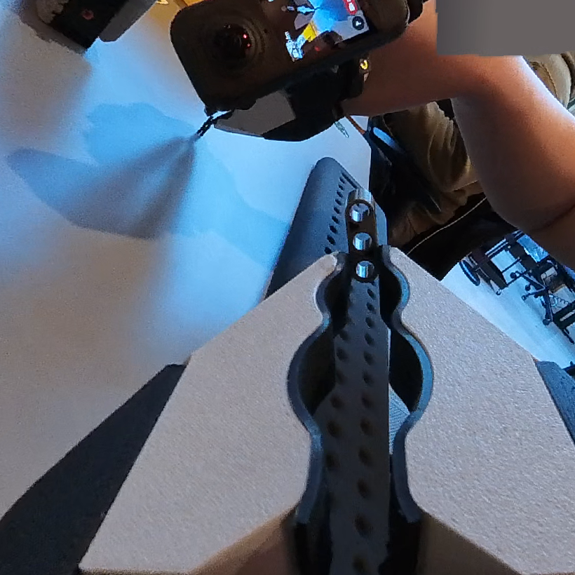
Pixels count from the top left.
(1) Is the surface at x=85, y=129 nearer to the camera than the surface at x=542, y=501, or the other way round?
Solution: The surface at x=542, y=501.
(2) What's the distance to the surface at x=225, y=92 from the camera position? Use cm.
Solution: 25.3 cm.
(3) distance from the surface at x=542, y=501 to the surface at x=408, y=113? Use cm.
Solution: 117.3 cm.
(4) dist the surface at x=85, y=129 to the surface at x=345, y=362? Use cm.
Solution: 19.7 cm.
(5) Compare the depth of the surface at x=345, y=362 and the surface at x=242, y=229. Which is farther?
Solution: The surface at x=242, y=229.
(6) depth from camera for the surface at x=408, y=113
Use cm.
Solution: 115.2 cm.
(7) Is the surface at x=214, y=328 at less than 40 cm from the camera? (yes/no)
Solution: Yes.
